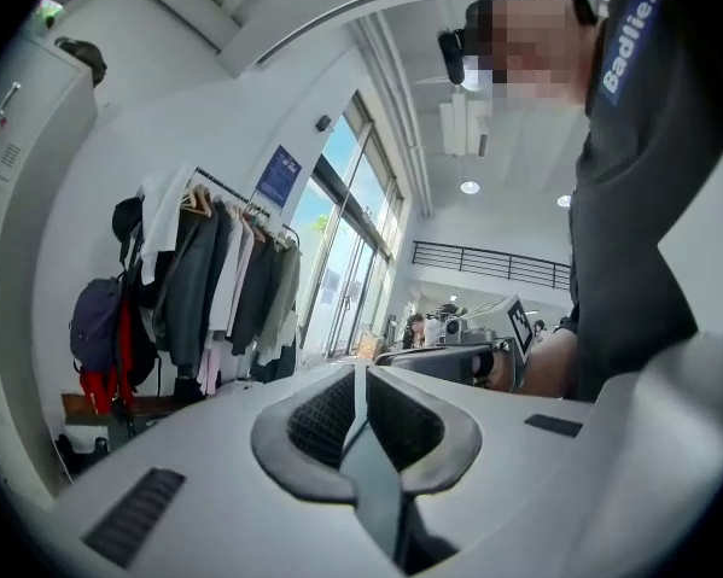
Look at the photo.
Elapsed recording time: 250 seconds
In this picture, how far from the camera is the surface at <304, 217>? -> approx. 2.16 m
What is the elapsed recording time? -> 250 seconds
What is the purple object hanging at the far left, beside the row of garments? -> A backpack
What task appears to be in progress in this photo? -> A person appears to be handling or operating gripper equipment indoors.
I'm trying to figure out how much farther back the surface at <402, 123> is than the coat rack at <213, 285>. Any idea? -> approx. 2.21 m
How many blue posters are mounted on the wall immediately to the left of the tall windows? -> There is one blue poster.
